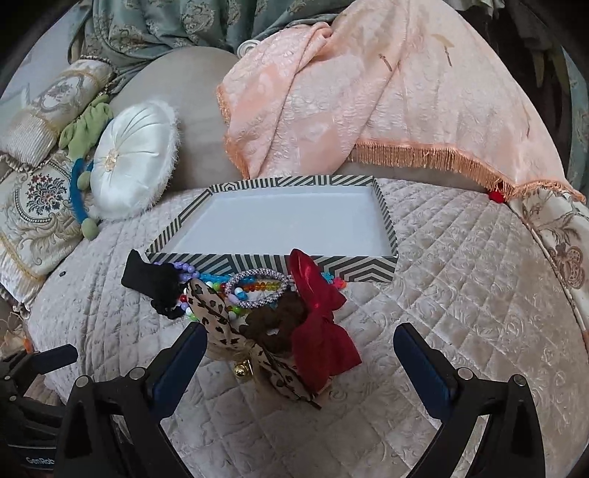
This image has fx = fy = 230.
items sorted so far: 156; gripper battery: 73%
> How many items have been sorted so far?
So far, 156 items have been sorted.
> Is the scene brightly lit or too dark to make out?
Brightly lit, easy to make out
> Work out how far the quilted pale cover at 459,279 is from the camera's viewpoint. Tell me briefly.
21.8 centimeters, roughly.
> In this picture, how far from the camera is the point at 404,252? Answer in a sentence.
I'd say 26.8 centimeters.
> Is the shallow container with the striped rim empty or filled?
Empty
> From the camera, how far is the round satin cushion at 129,165? Answer in a sentence.
The round satin cushion at 129,165 sits about 44.0 centimeters away.
> In this photo, does the peach fringed throw at 368,103 lie less than 20 centimeters from the point the shot was taken from? (Y/N)
N
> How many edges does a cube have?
Twelve
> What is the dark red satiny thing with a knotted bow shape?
A hair scrunchie with a bow
